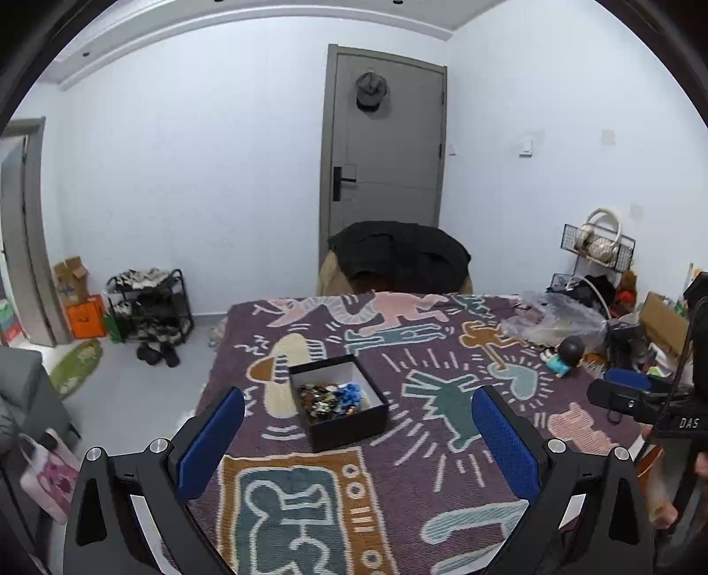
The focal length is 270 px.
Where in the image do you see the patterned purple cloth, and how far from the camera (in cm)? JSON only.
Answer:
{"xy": [420, 464], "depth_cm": 29.6}

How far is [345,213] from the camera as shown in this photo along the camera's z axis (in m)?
1.768

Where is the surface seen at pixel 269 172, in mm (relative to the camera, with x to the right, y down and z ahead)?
(-561, -872, 1537)

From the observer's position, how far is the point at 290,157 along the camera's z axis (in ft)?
5.004

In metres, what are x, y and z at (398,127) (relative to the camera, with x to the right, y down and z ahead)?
(0.290, -1.235, 1.553)

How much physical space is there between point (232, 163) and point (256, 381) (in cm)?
160.3

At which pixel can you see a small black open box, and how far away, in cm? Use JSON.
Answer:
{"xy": [349, 416], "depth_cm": 30.0}

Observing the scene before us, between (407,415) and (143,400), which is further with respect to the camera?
(143,400)

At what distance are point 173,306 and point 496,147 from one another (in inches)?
87.74

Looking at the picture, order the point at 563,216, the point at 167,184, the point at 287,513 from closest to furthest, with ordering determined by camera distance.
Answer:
the point at 287,513 → the point at 563,216 → the point at 167,184

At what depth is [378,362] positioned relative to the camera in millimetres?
486

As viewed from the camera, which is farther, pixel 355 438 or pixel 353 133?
pixel 353 133

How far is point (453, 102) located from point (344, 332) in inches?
73.21

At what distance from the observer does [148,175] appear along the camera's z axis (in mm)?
1295

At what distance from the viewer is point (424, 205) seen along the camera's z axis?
1856 millimetres

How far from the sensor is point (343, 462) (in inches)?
11.63

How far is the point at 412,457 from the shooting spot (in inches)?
12.03

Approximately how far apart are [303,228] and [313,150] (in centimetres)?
54.2

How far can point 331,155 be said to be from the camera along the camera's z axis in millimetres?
1562
